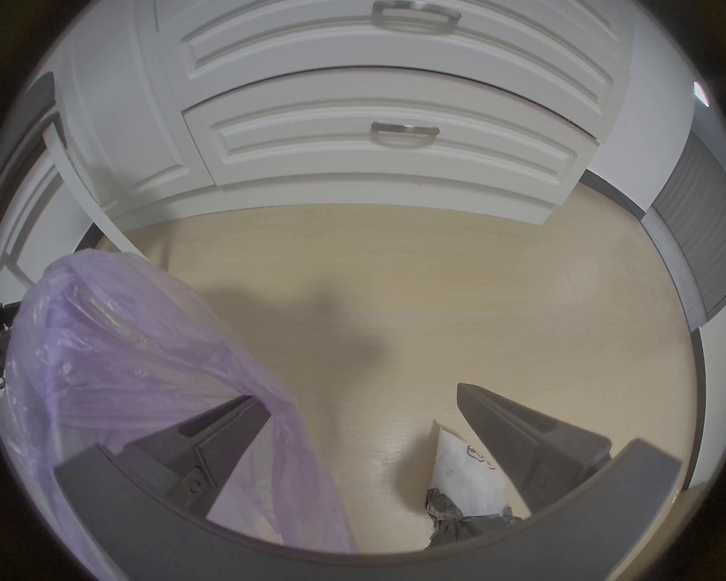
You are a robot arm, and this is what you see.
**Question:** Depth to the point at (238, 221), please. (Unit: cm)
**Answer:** Somewhere near 39.9 cm.

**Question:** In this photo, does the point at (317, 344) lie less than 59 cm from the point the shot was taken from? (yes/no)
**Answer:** Yes

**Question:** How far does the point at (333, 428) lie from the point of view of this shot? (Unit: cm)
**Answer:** That's 20.7 cm.

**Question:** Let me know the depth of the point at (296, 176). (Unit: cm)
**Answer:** Approximately 34.7 cm.

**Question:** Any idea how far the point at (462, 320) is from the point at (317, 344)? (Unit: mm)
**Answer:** Roughly 215 mm.

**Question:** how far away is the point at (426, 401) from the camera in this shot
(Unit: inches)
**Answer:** 8.7 in or so.

